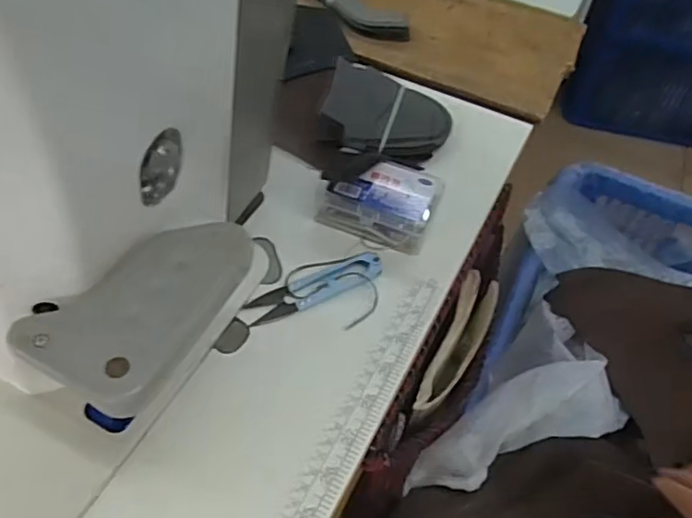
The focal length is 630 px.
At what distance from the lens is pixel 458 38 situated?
0.621 metres

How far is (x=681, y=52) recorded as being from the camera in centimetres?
145.4

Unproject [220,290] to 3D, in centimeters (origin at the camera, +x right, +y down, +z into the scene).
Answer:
(-6.3, 1.6, 31.6)

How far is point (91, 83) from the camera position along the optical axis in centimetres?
86.9

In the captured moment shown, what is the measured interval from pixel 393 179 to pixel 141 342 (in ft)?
0.764

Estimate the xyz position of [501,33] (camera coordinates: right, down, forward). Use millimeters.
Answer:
(154, -224, 622)

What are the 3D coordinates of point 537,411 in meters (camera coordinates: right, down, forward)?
(0.151, 0.120, 0.494)

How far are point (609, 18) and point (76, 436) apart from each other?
1.419m

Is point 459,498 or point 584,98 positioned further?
point 584,98

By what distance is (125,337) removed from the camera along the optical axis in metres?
0.293

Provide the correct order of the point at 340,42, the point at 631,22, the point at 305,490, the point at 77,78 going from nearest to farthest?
1. the point at 305,490
2. the point at 340,42
3. the point at 77,78
4. the point at 631,22

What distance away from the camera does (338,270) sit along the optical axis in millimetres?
443

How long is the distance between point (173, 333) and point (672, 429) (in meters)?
0.470

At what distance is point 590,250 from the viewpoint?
2.231 feet

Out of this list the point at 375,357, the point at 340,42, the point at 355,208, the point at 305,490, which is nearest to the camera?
the point at 305,490

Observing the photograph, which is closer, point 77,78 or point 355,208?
point 355,208

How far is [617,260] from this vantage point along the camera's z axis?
2.192 ft

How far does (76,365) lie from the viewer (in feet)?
0.904

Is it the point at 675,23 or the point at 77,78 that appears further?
the point at 675,23

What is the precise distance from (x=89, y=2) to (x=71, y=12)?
0.026 m

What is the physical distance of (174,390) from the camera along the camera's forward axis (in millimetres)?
382

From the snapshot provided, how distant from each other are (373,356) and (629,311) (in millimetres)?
360

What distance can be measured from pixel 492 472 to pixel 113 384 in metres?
0.331
